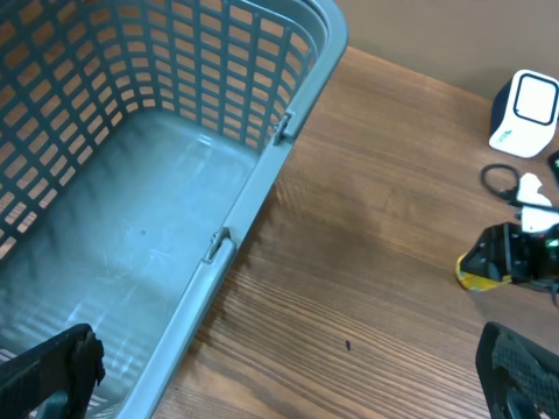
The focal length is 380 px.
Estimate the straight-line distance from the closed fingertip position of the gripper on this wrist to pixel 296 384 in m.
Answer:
0.405

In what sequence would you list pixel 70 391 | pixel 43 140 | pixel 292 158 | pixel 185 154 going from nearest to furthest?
pixel 70 391 → pixel 43 140 → pixel 185 154 → pixel 292 158

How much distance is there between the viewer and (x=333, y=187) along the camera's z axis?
23.15 inches

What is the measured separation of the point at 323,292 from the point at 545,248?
266 millimetres

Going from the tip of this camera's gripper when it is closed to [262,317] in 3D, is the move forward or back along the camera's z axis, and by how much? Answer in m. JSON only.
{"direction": "forward", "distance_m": 0.393}

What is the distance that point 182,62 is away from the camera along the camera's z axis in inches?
18.65

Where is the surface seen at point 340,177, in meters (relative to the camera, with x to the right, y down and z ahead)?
(0.097, -0.051, 0.598)

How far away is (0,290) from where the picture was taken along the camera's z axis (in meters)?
0.433

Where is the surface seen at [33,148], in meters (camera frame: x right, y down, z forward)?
(-0.270, -0.067, 0.418)

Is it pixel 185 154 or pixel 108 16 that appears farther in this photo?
pixel 185 154

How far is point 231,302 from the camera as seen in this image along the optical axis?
1.614 ft

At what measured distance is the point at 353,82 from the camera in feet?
2.284

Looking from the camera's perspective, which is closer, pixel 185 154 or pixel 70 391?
pixel 70 391

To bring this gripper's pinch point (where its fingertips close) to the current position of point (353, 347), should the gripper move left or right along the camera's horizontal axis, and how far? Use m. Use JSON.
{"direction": "right", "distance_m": 0.094}

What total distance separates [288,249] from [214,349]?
163 millimetres

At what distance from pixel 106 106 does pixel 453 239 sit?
53.3cm

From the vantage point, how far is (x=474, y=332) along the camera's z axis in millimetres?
511

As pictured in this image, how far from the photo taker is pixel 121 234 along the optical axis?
1.585 feet

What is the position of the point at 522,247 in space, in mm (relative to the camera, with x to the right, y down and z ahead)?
(284, 44, 430)

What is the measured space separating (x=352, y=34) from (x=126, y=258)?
22.88 inches

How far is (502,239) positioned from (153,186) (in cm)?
44.9

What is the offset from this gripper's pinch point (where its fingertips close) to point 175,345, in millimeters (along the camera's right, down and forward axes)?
(-57, 38, 107)

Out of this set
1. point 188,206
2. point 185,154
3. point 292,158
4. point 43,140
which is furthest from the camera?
point 292,158

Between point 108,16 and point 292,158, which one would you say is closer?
point 108,16

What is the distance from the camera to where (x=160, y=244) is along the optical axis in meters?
0.484

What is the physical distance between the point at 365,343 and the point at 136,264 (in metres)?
0.307

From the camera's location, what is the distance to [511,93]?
0.627 m
